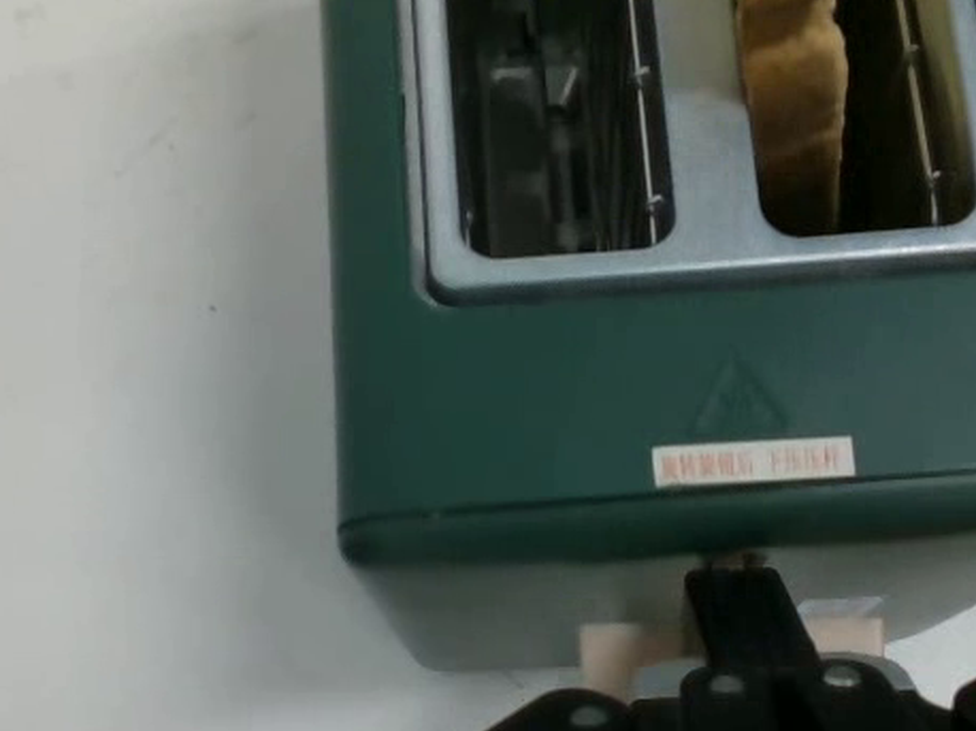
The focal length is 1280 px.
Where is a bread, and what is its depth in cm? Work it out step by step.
Position in the image: (789, 90)
Opposite edges: (748, 111), (844, 108)
Apparent span = √((844 - 748)² + (111 - 108)²) = 96 px
True span ≈ 1.5 cm
Depth = focal length · true span / apparent span = 1280 · 1.5 / 96 = 20.0 cm
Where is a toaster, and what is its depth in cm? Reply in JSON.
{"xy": [695, 371], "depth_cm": 19.7}
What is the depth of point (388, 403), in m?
0.20
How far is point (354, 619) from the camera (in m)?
0.35
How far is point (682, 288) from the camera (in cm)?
20.0
